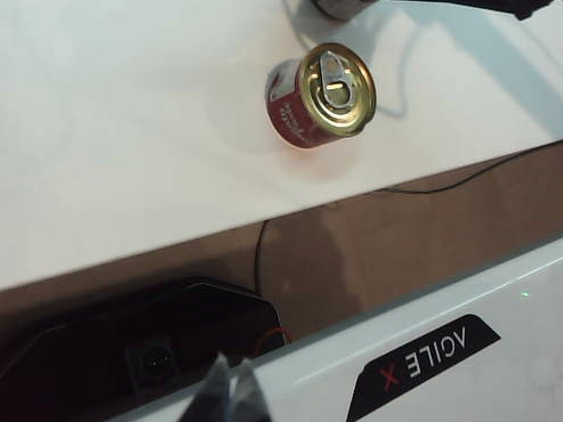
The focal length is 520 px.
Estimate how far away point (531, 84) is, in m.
0.459
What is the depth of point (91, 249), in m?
0.242
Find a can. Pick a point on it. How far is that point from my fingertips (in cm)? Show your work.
Where the fingertips would meet: pixel (231, 383), depth ≈ 9.5 cm
Can: pixel (320, 95), depth ≈ 28.4 cm
Ahead = object depth - fingertip depth = 28.4 - 9.5 = 18.9 cm
Right of the fingertips ≈ 3.0 cm
Down from the fingertips ≈ -8.2 cm
Total distance = √(ahead² + right² + down²) = √(18.9² + 3.0² + (-8.2)²) = 20.8 cm
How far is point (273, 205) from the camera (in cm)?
29.8
